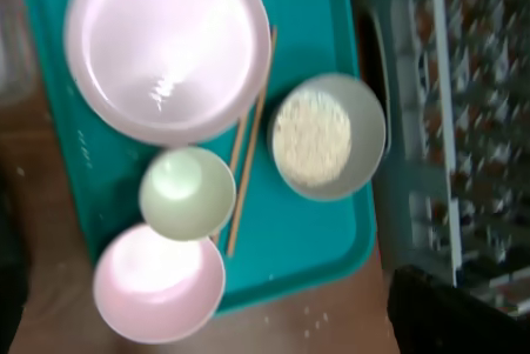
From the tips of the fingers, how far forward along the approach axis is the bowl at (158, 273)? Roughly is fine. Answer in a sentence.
The approach-axis offset between the TCP and the bowl at (158, 273) is 0.22 m.

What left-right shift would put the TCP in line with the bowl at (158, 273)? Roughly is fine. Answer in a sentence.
Lining my fingers up with the bowl at (158, 273) takes a sideways move of 0.05 m to the left.

